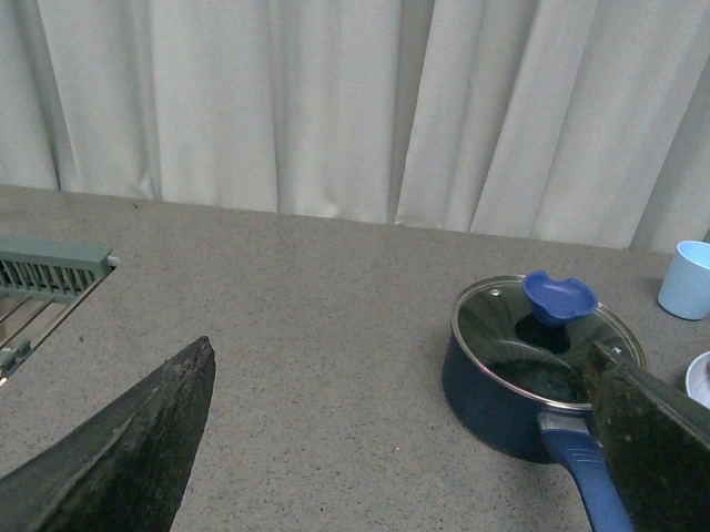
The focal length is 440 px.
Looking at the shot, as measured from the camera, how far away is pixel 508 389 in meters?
0.35

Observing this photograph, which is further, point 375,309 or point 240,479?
point 375,309

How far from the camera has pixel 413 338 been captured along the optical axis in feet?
1.71

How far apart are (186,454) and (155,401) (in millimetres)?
17

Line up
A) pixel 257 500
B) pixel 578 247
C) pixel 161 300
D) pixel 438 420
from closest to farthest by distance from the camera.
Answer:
pixel 257 500 → pixel 438 420 → pixel 161 300 → pixel 578 247

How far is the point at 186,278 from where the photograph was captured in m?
0.59

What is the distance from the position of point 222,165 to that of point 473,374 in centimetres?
53.1

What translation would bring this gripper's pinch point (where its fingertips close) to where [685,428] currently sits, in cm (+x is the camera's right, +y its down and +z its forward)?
(4.4, 0.7, -3.0)

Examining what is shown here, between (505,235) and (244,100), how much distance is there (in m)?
0.47

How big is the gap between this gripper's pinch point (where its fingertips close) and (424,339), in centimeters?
42.8

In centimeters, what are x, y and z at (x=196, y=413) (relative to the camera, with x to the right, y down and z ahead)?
(-3.2, 2.8, 8.9)

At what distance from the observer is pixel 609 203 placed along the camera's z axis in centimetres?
68.7

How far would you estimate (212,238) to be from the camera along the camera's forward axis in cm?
67.5

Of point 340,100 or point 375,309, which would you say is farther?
point 340,100

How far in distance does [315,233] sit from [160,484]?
0.64 meters

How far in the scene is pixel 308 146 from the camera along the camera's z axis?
69.0cm

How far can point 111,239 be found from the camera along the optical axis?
25.82 inches

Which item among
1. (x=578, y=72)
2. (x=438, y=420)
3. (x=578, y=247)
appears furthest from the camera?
(x=578, y=247)

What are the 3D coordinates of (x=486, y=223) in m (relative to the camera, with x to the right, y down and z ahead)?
(0.217, -0.083, 0.729)

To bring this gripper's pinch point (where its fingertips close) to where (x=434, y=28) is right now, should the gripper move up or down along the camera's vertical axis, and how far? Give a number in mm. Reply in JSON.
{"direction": "up", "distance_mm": 333}

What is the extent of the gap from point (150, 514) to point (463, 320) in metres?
0.37

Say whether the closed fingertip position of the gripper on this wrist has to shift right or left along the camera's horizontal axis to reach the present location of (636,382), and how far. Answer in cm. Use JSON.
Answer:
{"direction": "right", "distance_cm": 4.3}

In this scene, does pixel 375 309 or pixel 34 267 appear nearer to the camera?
pixel 375 309

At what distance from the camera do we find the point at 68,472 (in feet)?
0.20

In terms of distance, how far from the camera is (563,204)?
703mm

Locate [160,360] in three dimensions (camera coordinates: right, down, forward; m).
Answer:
(-0.205, 0.092, 0.465)

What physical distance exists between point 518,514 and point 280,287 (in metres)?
0.37
